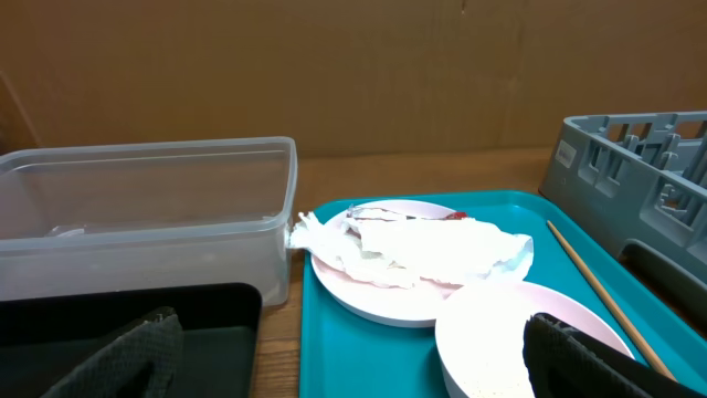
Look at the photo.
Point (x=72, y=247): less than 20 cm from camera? nope
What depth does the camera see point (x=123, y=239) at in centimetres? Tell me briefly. 25.8 cm or so.
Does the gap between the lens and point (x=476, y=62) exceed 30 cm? yep
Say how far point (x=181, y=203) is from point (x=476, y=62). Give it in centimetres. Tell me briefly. Straight line: 47.5 cm.
